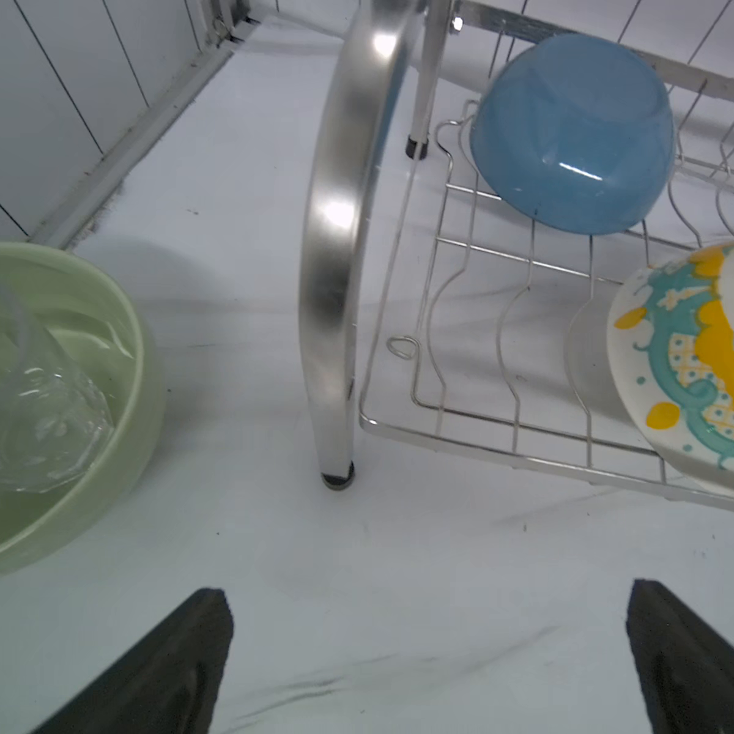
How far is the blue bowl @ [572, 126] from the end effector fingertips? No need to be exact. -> ~20cm
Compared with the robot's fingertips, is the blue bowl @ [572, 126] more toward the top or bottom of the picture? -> top
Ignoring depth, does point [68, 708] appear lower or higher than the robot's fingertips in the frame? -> lower
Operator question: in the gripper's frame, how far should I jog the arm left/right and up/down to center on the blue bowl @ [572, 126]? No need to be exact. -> right: 8cm, up: 10cm
